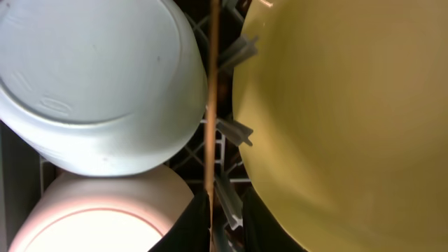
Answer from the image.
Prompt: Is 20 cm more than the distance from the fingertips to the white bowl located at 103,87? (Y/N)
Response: Y

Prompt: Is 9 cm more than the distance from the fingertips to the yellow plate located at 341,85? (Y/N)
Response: N

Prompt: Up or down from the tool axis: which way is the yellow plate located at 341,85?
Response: up

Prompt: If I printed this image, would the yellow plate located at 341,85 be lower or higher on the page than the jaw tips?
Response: higher

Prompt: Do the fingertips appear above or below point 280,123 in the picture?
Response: below

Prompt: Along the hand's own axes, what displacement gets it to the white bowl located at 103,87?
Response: left 5.4 cm, up 4.4 cm, forward 2.8 cm

